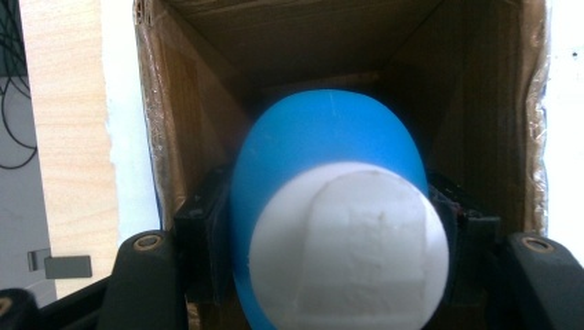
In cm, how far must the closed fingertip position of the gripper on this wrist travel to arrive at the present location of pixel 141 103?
20.6

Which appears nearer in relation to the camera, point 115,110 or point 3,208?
point 115,110

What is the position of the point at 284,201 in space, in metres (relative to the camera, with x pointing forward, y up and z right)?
(0.060, -0.007, -0.002)

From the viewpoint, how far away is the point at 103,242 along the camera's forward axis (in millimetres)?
278

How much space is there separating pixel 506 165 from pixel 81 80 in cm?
32.1

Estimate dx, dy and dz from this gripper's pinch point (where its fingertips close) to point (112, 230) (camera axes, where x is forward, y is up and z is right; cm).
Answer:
(16.3, -5.3, -17.7)

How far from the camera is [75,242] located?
0.926ft

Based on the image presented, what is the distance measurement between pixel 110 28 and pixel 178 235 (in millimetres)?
262

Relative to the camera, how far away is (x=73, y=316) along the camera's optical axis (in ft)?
0.207

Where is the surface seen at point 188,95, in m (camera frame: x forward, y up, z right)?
(0.092, 0.022, -0.032)

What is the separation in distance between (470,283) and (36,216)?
4.488 feet

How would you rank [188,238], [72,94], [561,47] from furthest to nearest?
[72,94] > [561,47] > [188,238]

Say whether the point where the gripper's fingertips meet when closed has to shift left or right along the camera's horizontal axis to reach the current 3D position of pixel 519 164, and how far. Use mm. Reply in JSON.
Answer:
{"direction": "right", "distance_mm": 51}

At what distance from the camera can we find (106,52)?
0.843 ft

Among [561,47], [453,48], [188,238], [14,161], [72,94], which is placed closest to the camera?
[188,238]

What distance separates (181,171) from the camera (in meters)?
0.075

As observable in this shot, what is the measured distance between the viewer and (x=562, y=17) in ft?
0.730

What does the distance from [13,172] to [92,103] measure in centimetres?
112.2

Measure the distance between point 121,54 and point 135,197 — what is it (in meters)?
0.123

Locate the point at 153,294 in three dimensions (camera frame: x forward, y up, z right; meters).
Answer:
(0.055, -0.024, -0.026)

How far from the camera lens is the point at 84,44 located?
266 mm

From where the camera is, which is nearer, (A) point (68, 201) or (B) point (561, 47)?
(B) point (561, 47)

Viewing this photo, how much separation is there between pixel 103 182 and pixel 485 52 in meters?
0.300

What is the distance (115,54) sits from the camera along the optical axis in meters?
0.255

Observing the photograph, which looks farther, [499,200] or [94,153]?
[94,153]

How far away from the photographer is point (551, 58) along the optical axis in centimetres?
22.3

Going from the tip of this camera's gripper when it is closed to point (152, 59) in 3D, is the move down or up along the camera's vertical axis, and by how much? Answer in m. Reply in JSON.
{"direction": "up", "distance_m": 0.037}
